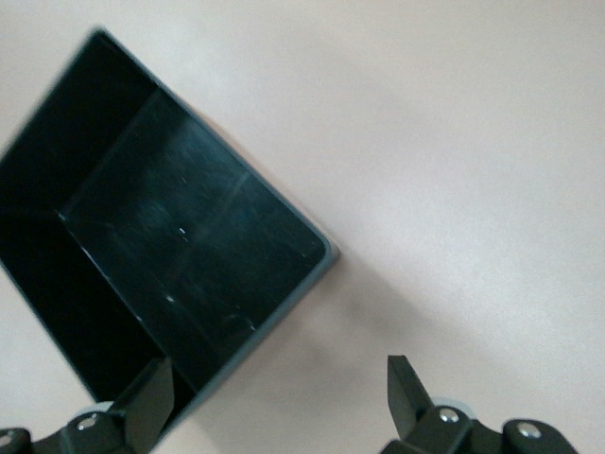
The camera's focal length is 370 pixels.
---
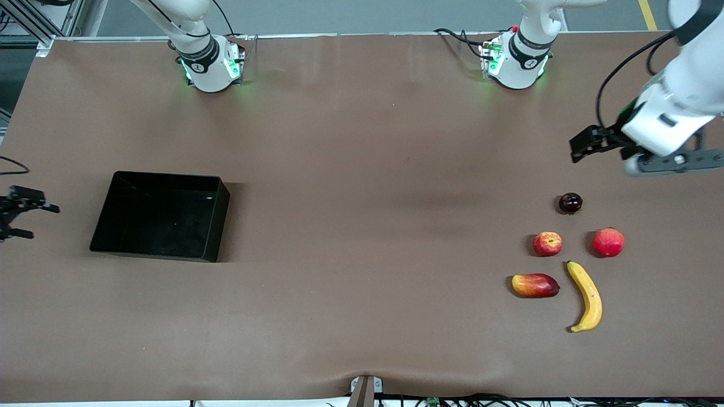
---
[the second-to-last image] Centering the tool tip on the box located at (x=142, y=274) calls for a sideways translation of eighteen centimetres to the left.
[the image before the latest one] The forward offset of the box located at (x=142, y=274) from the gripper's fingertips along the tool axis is twenty-six centimetres.
